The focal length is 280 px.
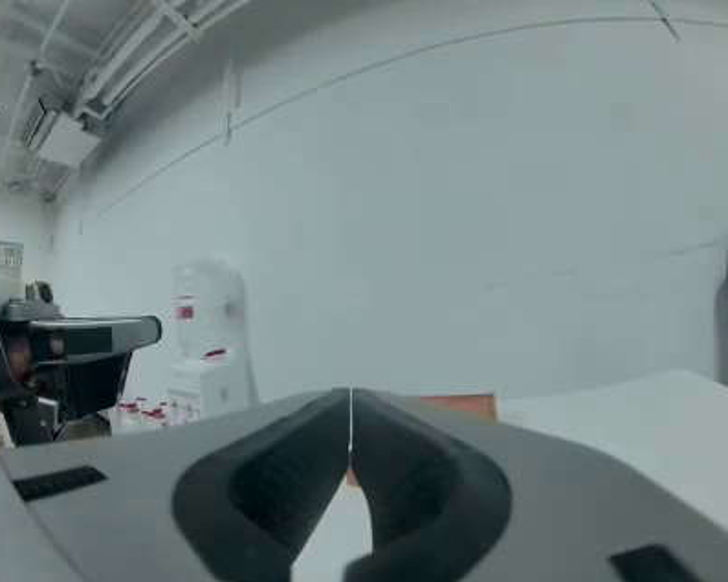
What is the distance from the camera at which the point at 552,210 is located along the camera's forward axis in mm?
832

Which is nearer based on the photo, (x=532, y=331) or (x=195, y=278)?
(x=532, y=331)

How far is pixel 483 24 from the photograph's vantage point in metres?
0.855

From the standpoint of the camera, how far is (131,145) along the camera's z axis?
1.861 metres

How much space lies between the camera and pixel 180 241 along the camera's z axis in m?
1.508

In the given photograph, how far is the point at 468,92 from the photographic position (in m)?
0.910

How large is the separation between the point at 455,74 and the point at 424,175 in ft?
1.610

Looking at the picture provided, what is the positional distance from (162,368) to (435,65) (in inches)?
91.75

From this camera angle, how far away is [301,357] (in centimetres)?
119.0

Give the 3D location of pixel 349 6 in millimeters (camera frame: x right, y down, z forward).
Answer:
(-82, -1611, 1094)

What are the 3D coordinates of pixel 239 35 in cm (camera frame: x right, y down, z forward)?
(-92.6, -182.8, 140.6)

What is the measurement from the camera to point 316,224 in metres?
1.157

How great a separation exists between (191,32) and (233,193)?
1081 mm

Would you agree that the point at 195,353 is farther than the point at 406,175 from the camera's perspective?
Yes

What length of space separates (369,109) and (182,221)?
130.5 cm

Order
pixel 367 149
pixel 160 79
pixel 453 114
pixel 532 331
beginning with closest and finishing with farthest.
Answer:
pixel 532 331 → pixel 453 114 → pixel 367 149 → pixel 160 79

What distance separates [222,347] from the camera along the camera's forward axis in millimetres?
1238

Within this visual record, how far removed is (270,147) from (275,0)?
134.0 centimetres

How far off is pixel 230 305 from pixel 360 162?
911 mm

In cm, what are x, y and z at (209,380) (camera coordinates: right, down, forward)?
(-64.1, 39.3, 107.4)

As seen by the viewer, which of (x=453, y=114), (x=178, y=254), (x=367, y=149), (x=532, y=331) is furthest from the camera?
(x=178, y=254)

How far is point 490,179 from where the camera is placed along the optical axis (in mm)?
905

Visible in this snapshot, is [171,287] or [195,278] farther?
[171,287]
